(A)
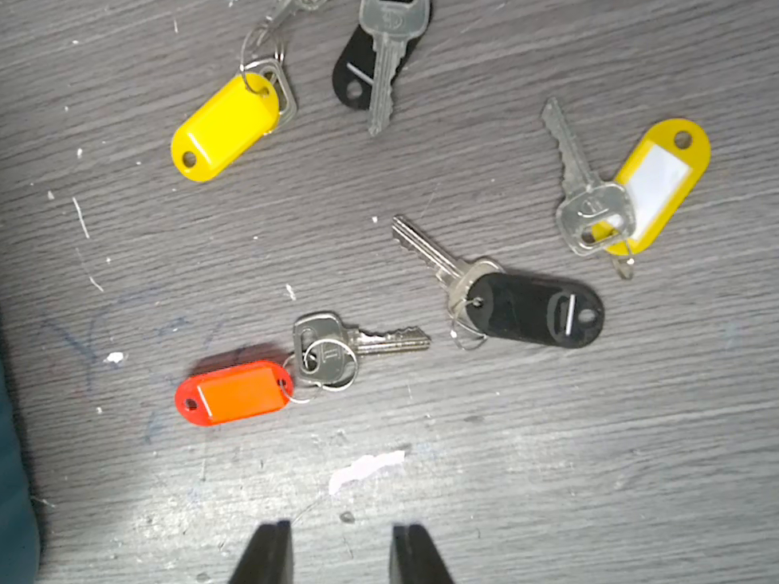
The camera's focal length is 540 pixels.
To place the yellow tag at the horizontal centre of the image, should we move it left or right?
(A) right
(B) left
(A) right
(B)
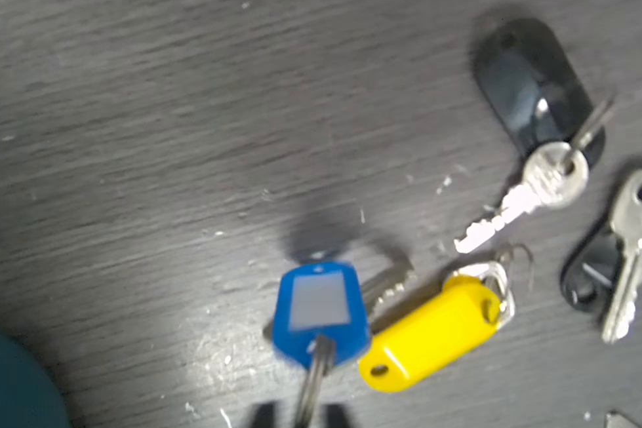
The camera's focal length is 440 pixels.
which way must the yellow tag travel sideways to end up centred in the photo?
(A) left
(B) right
(A) left
